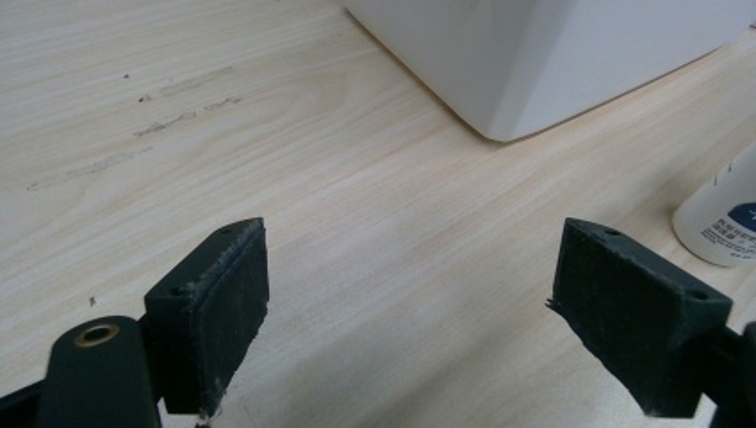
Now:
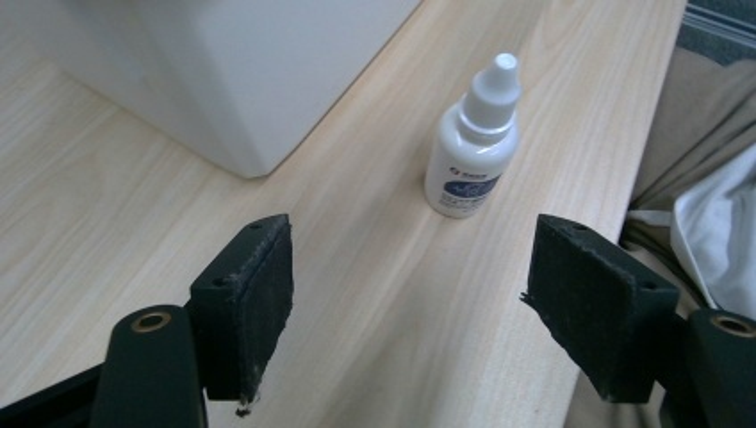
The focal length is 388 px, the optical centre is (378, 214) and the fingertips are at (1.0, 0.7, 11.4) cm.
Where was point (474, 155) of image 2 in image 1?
out of view
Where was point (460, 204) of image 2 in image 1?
[738, 241]
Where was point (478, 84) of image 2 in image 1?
out of view
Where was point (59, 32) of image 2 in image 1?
out of view
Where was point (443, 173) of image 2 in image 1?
[737, 194]
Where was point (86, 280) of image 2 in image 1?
[303, 162]
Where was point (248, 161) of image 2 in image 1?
[506, 119]
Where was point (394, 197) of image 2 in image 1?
[633, 215]
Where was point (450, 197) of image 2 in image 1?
[730, 226]
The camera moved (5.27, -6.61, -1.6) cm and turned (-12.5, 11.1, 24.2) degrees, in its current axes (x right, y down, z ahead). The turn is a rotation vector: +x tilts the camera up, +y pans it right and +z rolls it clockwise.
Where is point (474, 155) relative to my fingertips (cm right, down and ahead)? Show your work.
Same point in image 1: out of view, so can't triangulate
Estimated depth ≈ 14.0 cm
Right of the camera = (x - centre x) × depth / focal length = (474 - 378) × 14.0 / 388 = 3.5 cm
Down from the camera = (y - centre y) × depth / focal length = (155 - 214) × 14.0 / 388 = -2.1 cm
Offset = (right, down, depth) - fingertips = (3.5, -2.1, 14.0) - (1.0, 0.7, 11.4) = (2.5, -2.8, 2.6) cm
Between the fingers? no
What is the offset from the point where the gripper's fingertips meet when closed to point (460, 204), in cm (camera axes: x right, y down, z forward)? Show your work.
Same point in image 1: (738, 241)
Lens distortion: small
Corrected for the turn = (738, 241) rotated by (12.5, -11.1, -24.2) degrees = (598, 38)
Parallax in y = 38 - 204 = -166 px
Pixels from centre = 38 - 214 = -176 px
Depth = (focal length × move down - pixels from centre × move ahead) / parallax = (388 × (-6.61) - (-176) × (-1.6)) / (-166) = (-2564.68 - 281.6) / (-166) = -2846.28 / (-166) = 17.1 cm
Right of the camera = (x - centre x) × depth / focal length = (460 - 378) × 17.1 / 388 = 3.6 cm
Down from the camera = (y - centre y) × depth / focal length = (204 - 214) × 17.1 / 388 = -0.4 cm
Offset = (right, down, depth) - fingertips = (3.6, -0.4, 17.1) - (1.0, 0.7, 11.4) = (2.6, -1.1, 5.7) cm
Between the fingers? no
